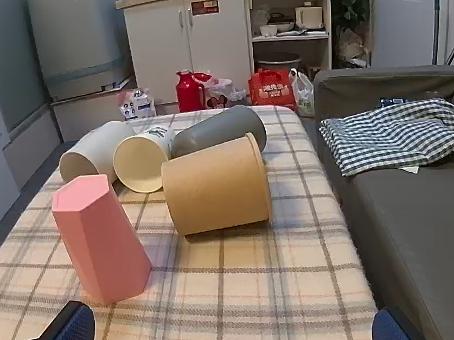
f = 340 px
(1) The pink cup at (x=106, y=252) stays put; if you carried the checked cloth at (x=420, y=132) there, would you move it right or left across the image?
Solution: Left
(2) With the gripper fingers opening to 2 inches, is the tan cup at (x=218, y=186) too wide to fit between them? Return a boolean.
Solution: True
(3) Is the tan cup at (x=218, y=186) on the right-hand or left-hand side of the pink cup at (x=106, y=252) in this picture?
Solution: Right
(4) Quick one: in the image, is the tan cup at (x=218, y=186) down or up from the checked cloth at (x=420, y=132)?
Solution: Down
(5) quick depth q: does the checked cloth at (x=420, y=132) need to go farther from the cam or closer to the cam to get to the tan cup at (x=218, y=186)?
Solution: Closer
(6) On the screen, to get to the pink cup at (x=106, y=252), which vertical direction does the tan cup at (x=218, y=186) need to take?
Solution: Down
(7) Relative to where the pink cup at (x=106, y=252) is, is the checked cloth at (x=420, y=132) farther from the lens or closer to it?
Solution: Farther
